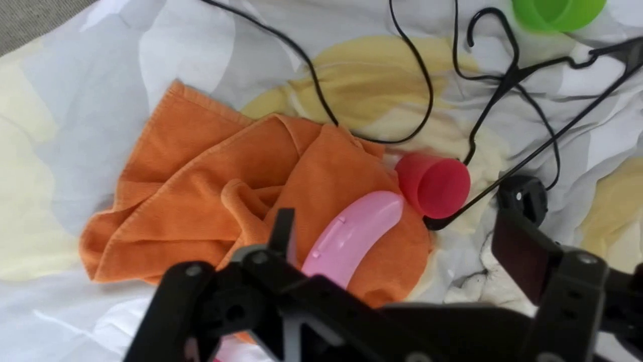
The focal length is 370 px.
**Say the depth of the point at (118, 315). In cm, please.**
46.6 centimetres

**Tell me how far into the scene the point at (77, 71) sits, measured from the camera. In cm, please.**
38.2 centimetres

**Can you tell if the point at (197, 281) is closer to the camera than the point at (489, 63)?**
Yep

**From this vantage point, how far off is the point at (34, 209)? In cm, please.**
40.6 centimetres

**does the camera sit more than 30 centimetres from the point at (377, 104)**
Yep

